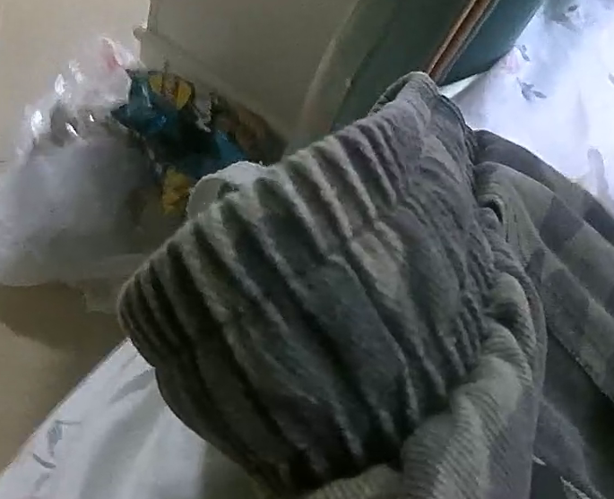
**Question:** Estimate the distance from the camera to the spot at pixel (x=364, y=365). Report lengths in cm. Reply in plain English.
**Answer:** Maybe 7 cm.

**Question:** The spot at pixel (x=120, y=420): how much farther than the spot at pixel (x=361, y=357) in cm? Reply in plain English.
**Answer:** The gap is 7 cm.

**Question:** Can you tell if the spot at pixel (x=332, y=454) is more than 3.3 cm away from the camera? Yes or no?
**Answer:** Yes

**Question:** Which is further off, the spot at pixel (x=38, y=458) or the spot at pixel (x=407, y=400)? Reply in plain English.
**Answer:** The spot at pixel (x=38, y=458) is more distant.

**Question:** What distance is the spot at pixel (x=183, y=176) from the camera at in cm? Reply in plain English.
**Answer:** About 62 cm from the camera.

